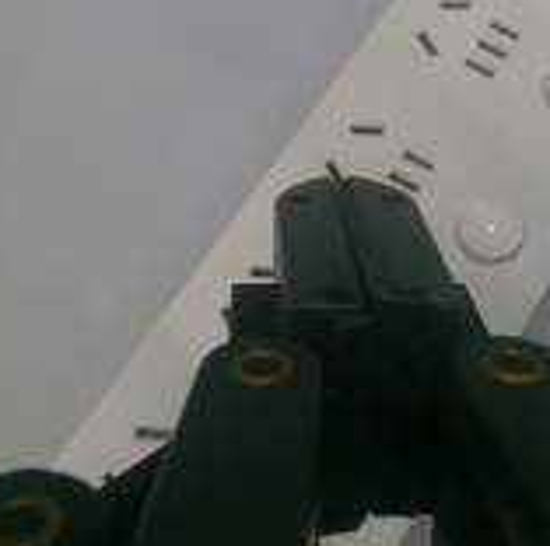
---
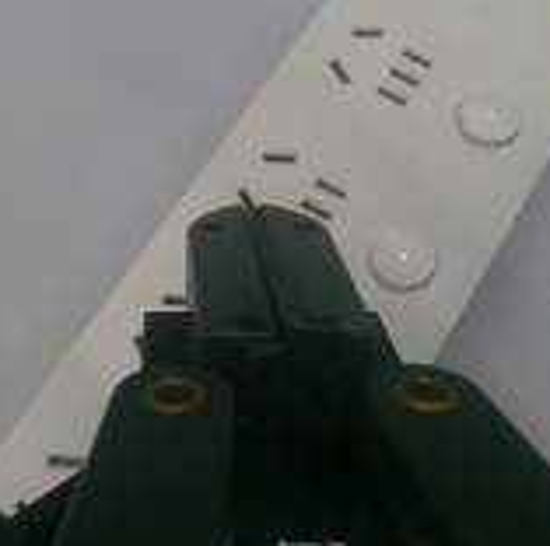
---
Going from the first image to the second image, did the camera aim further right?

yes

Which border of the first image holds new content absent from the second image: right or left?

left

